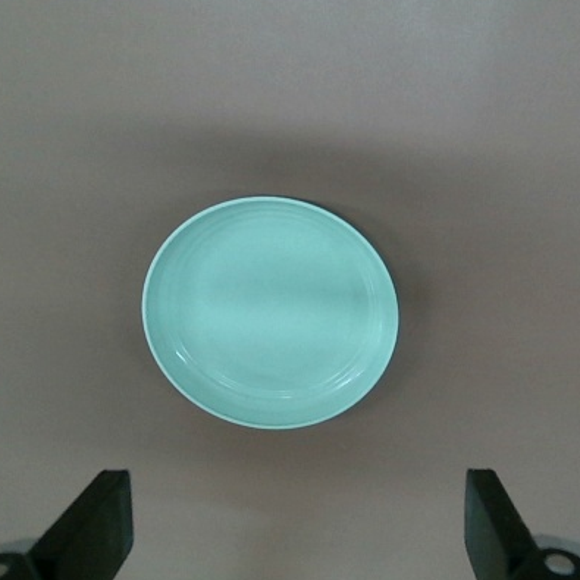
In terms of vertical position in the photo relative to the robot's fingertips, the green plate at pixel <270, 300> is further up.
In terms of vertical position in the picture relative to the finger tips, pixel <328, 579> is further down.
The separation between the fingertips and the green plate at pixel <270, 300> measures 11.7 inches.
